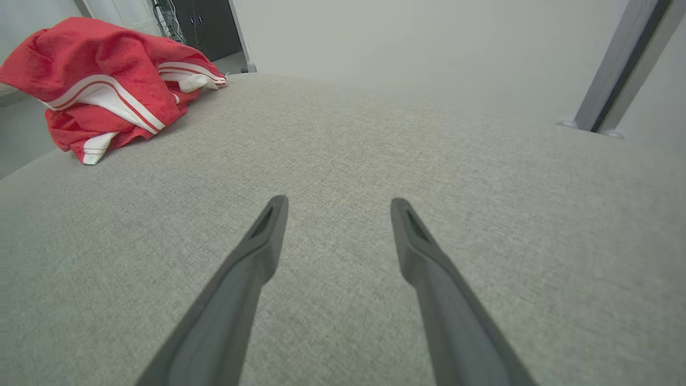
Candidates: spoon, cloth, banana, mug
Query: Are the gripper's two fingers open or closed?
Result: The gripper's fingers are open, with a gap between them.
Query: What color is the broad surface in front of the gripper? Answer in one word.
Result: Gray
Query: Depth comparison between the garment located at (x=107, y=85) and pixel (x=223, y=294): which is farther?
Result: The garment located at (x=107, y=85) is farther.
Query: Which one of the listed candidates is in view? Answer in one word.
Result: Cloth
